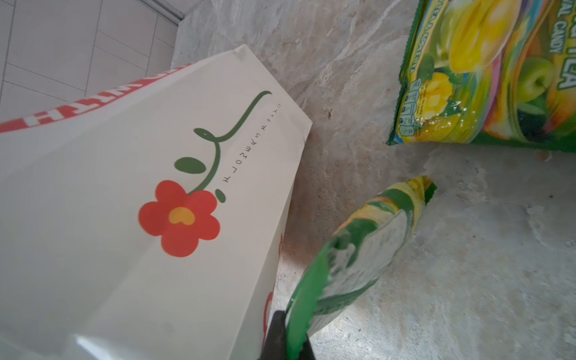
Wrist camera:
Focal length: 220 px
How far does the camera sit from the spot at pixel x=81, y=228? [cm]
8.7 cm.

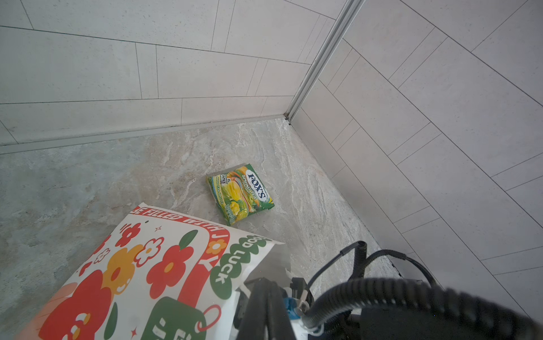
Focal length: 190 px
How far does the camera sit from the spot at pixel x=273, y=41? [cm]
53.4 cm.

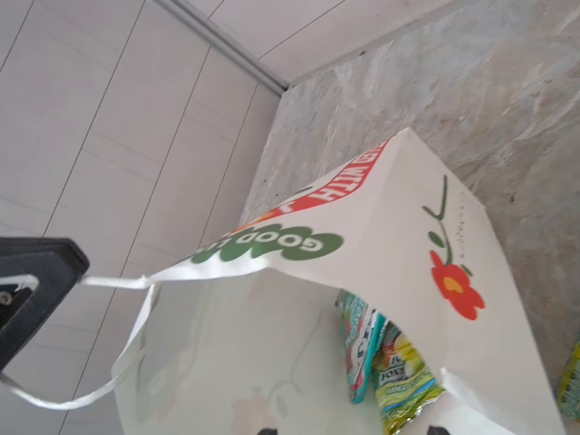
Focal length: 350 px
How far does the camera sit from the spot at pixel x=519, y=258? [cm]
28.7 cm.

